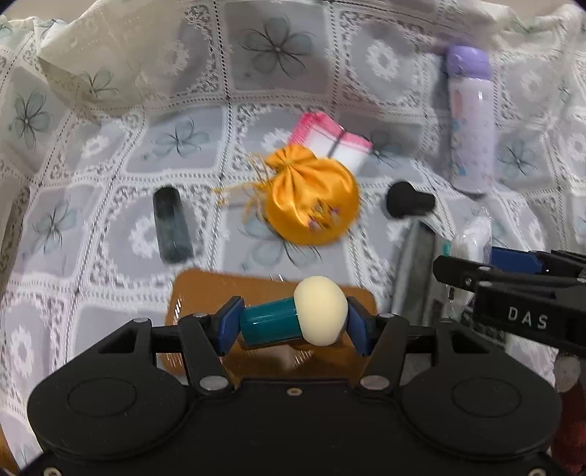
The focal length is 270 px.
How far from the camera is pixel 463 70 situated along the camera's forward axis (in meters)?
0.231

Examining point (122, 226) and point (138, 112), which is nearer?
point (122, 226)

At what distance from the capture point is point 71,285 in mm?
178

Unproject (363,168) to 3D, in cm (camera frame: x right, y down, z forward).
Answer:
(8.0, -8.2, 30.5)

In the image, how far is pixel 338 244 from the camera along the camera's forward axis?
0.248 metres

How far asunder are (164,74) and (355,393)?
0.349 meters

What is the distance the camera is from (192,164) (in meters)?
0.276

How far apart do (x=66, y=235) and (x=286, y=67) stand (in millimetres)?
288

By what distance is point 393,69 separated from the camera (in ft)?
0.840

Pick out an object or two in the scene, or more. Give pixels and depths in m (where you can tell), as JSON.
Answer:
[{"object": "lace-covered worktop", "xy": [110, 234]}, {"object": "makeup sponge applicator", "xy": [295, 320], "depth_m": 0.124}, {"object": "brown flat board", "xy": [205, 293], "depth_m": 0.183}]

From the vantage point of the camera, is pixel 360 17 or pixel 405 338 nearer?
pixel 405 338

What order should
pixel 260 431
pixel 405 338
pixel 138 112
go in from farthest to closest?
pixel 138 112
pixel 405 338
pixel 260 431

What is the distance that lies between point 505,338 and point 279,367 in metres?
0.217

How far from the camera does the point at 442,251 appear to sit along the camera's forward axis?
0.236m

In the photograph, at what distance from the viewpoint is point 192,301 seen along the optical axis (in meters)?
0.178

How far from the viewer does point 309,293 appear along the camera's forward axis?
0.129 metres

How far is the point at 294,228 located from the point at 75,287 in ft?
0.664

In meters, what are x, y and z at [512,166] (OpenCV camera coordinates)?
(0.337, -0.113, 0.315)
